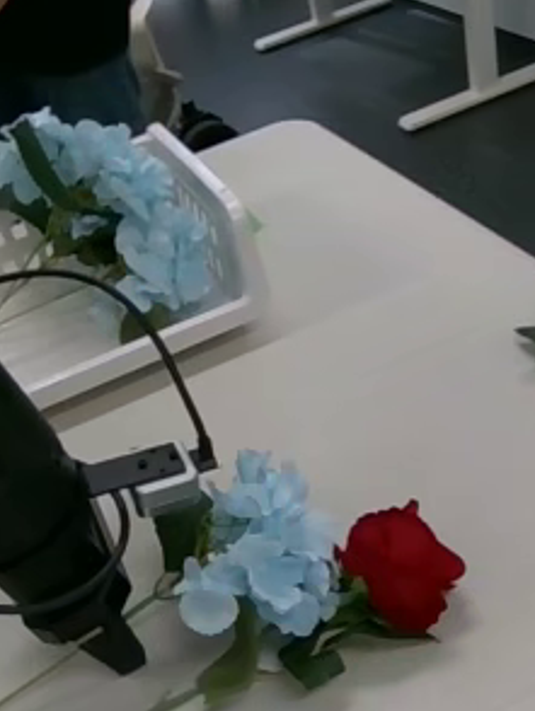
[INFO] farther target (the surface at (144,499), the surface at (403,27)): the surface at (403,27)
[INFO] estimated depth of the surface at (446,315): 0.859 meters
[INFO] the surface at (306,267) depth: 0.979 meters
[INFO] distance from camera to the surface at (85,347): 0.926 meters
